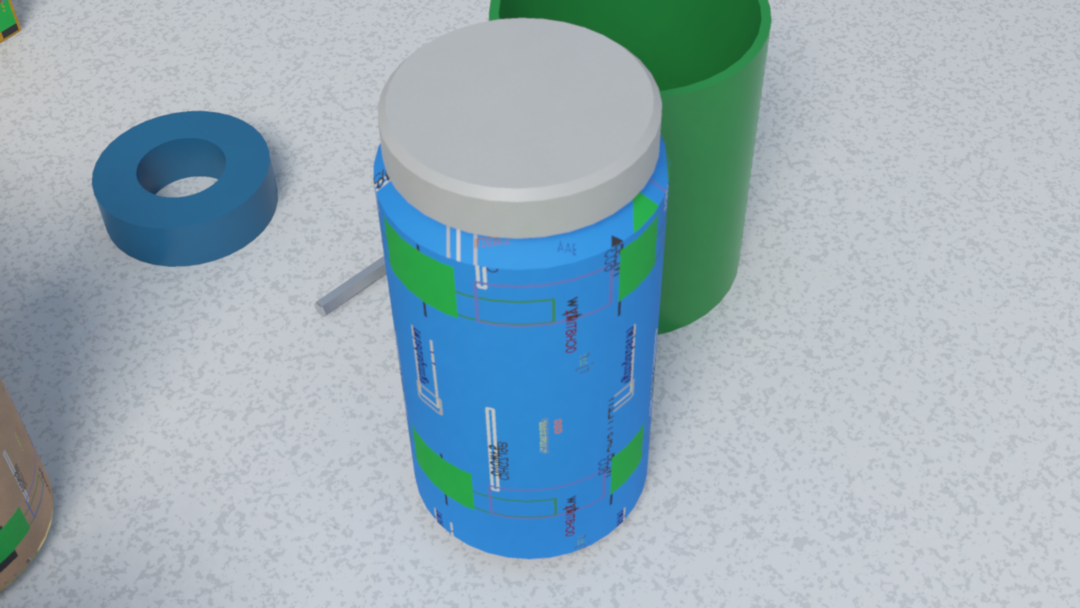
* **the spot at (440, 474) depth (from camera):** 37.8 cm
* **the jar located at (524, 278) z distance from camera:** 30.6 cm
* **the spot at (561, 511) depth from viewpoint:** 37.6 cm
* **distance the spot at (527, 160) to the jar located at (524, 278):** 2.7 cm
* **the spot at (795, 532) depth from viewpoint:** 40.4 cm
* **est. distance the spot at (1027, 487) to the spot at (440, 474):** 17.9 cm
* **less depth (the spot at (1027, 487) vs the spot at (394, 136)):** the spot at (394, 136)
* **the spot at (527, 160) or the spot at (345, 481) farther away:** the spot at (345, 481)
